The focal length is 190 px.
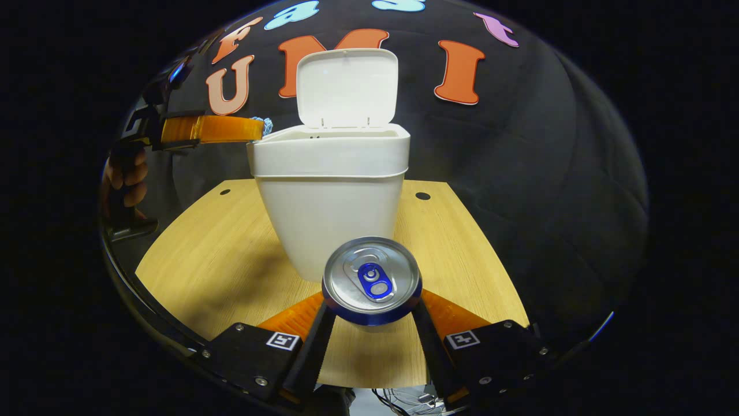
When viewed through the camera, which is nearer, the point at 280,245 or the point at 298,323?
the point at 298,323

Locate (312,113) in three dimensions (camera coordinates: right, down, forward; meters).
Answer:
(-0.116, -0.226, 0.304)

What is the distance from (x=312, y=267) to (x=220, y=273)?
256 mm

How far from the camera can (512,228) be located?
627 millimetres

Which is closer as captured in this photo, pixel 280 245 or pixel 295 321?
pixel 295 321

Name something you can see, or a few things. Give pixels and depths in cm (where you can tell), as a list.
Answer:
- pop can (371, 280): 10.3 cm
- desktop (202, 266)
- wad (264, 124)

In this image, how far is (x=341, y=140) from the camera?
0.161 metres

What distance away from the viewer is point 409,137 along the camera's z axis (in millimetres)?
172

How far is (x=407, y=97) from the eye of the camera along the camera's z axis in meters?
0.459

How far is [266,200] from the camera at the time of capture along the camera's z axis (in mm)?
220

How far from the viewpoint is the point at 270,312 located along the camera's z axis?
253mm

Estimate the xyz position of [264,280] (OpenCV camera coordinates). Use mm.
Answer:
(-221, 156, 314)

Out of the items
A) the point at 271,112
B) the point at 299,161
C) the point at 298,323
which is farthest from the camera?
the point at 271,112

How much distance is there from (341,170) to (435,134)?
0.521 m

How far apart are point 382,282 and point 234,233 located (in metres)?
0.520

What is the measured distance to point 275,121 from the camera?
0.523 metres

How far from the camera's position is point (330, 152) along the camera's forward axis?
0.553ft

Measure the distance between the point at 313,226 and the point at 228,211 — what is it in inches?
20.18
